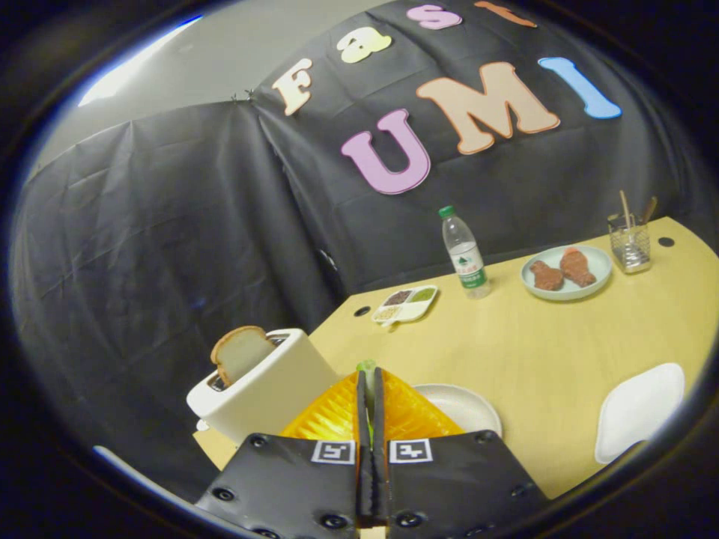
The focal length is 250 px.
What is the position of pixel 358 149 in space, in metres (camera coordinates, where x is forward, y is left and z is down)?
(0.883, 0.012, -0.557)

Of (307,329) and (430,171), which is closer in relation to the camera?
(430,171)

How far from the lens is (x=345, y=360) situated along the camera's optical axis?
516mm

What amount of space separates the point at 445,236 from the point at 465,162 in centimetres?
39.7

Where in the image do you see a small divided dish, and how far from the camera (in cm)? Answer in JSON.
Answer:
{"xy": [405, 304], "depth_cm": 63.0}

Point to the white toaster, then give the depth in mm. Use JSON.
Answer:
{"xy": [267, 385], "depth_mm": 265}

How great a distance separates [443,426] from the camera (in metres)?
0.077

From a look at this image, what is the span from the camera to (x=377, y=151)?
2.759 feet

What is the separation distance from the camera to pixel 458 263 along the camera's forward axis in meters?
0.508

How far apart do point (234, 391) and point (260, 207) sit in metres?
0.921

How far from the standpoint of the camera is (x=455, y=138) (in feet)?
2.119

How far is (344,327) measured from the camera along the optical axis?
69.9 centimetres

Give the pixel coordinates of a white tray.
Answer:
(639,410)

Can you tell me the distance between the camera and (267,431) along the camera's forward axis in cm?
23.5

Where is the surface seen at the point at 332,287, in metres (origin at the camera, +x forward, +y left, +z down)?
(1.112, 0.122, 0.091)

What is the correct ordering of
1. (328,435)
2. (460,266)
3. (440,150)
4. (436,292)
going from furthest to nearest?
1. (440,150)
2. (436,292)
3. (460,266)
4. (328,435)

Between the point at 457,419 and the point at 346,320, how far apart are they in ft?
1.762

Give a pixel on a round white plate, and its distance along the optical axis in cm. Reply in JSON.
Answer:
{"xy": [469, 404], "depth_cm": 23.8}

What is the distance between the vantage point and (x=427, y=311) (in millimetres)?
573

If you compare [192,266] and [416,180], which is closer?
[192,266]

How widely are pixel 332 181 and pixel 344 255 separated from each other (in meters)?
0.381

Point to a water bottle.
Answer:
(463,253)

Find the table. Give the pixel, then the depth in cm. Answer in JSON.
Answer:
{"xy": [547, 352], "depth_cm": 26.0}
